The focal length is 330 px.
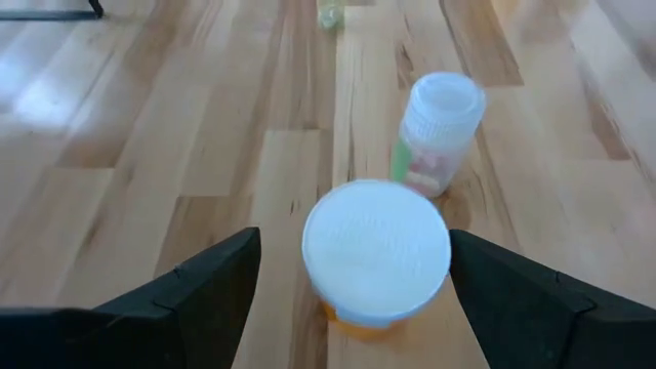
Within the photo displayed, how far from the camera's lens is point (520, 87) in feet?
0.742

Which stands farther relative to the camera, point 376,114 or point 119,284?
point 376,114

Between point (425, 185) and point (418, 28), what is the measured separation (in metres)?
0.159

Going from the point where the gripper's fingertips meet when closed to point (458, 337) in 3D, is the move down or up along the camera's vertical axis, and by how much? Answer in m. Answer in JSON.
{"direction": "down", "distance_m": 0.047}

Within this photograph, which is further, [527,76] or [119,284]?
[527,76]

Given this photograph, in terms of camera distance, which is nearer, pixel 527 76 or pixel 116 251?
pixel 116 251

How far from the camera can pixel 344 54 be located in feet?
0.818

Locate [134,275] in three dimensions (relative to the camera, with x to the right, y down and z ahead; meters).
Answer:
(-0.097, 0.043, 0.163)

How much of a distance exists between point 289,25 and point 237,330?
25.2 cm

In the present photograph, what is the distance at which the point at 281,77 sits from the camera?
9.36 inches

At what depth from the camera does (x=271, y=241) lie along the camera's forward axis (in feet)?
0.561

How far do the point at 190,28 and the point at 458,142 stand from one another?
0.801ft

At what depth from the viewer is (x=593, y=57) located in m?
0.241

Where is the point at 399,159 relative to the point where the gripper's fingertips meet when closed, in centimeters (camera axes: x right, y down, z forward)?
(2.5, -3.3, 6.1)

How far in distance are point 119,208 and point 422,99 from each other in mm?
170

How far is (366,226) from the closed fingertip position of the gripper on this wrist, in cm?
0.9

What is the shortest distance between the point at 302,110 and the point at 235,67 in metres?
0.070

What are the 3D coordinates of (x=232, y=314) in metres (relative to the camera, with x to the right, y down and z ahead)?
(-0.024, 0.031, 0.081)

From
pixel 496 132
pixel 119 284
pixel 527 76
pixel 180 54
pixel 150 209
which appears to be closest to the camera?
pixel 119 284

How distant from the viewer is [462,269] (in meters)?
0.097

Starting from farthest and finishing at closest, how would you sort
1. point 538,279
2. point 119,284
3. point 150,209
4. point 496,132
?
point 496,132 > point 150,209 > point 119,284 > point 538,279

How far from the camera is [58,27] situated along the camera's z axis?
0.280 meters

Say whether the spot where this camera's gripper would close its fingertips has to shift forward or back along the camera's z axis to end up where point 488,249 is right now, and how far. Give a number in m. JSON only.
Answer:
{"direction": "back", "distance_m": 0.021}

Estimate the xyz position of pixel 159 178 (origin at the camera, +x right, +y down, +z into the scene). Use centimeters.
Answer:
(-10.0, -0.5, 19.4)

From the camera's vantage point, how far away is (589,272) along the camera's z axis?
0.519ft

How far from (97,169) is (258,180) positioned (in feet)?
0.327

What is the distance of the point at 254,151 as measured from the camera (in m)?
0.203
